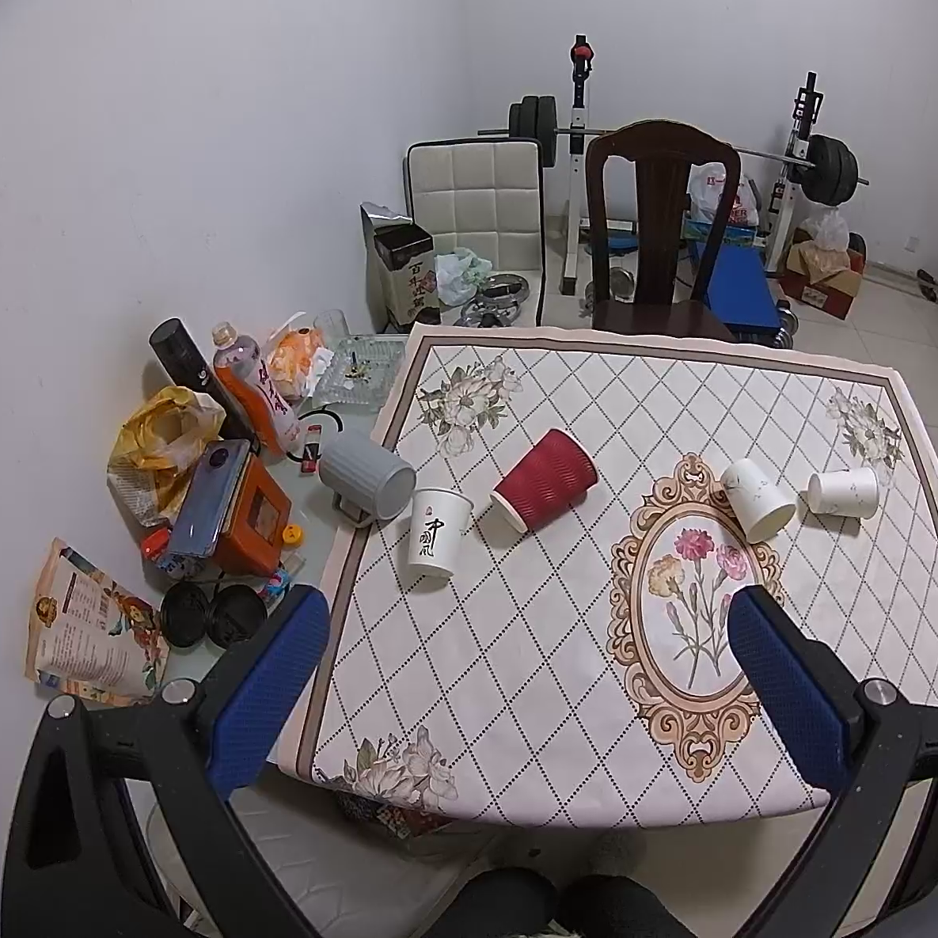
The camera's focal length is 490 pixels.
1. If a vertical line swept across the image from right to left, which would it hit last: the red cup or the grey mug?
the grey mug
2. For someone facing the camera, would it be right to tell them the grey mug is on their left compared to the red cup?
no
